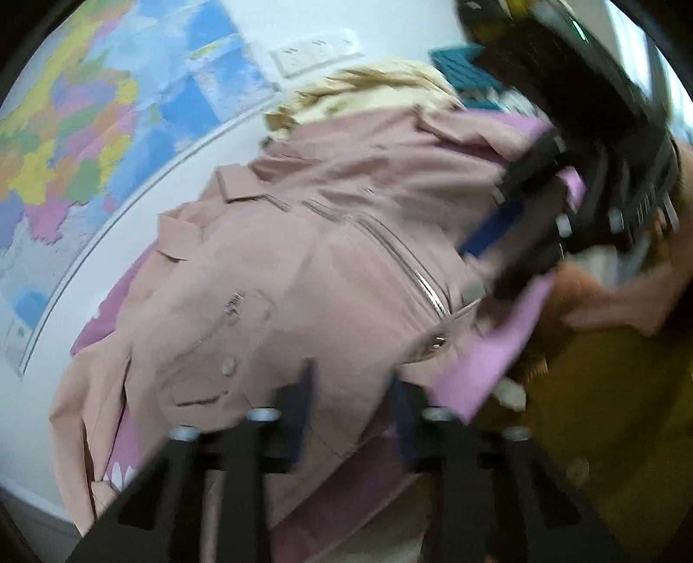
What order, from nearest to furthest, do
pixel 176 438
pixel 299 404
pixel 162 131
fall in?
pixel 176 438
pixel 299 404
pixel 162 131

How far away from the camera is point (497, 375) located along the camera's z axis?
0.384ft

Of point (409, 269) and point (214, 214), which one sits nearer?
point (409, 269)

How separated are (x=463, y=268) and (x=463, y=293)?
0.066 ft

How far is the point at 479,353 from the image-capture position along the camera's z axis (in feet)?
0.421

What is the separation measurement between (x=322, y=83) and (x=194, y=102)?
0.246 m

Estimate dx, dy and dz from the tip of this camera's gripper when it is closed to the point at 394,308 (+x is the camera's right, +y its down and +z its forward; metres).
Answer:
(0.024, -0.030, 0.006)

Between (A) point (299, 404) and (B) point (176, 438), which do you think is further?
(A) point (299, 404)

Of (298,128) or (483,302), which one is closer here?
(483,302)

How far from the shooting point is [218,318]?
0.200 meters

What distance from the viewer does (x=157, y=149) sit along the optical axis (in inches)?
13.30

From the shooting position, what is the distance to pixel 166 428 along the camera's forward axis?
0.154m

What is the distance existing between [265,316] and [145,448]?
0.171 metres

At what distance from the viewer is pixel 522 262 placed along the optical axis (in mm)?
119

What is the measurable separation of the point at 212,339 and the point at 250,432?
0.145 meters

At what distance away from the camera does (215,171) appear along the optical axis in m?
0.419

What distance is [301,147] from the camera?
361 mm

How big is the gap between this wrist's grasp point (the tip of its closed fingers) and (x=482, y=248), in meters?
0.110

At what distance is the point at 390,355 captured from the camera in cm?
12.1

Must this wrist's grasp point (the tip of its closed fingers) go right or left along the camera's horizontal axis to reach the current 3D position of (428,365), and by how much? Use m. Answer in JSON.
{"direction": "right", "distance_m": 0.040}

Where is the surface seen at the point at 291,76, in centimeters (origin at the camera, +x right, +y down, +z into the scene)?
(-12.5, -48.1, 41.6)

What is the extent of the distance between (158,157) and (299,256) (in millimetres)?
410

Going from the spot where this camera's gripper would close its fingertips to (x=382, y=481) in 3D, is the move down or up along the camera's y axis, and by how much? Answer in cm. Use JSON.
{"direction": "down", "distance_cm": 5.0}

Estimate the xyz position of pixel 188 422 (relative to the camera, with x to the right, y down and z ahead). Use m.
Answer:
(-0.113, 0.086, 0.148)

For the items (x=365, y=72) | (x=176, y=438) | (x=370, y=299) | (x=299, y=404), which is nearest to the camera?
(x=176, y=438)

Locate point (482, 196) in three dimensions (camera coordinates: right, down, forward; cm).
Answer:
(10.1, -7.8, 17.3)

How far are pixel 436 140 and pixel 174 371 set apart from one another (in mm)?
397
